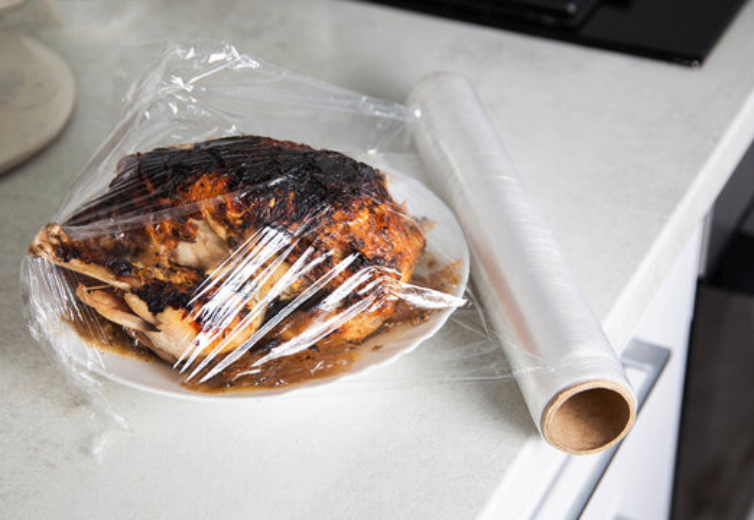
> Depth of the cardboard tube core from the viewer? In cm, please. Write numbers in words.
Sixty-six centimetres.
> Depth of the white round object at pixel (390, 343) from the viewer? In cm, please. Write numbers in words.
Sixty-six centimetres.
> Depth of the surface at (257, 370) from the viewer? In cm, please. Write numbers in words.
Sixty-five centimetres.
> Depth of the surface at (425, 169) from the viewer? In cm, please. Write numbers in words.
Eighty centimetres.
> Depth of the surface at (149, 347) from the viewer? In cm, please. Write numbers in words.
Sixty-six centimetres.
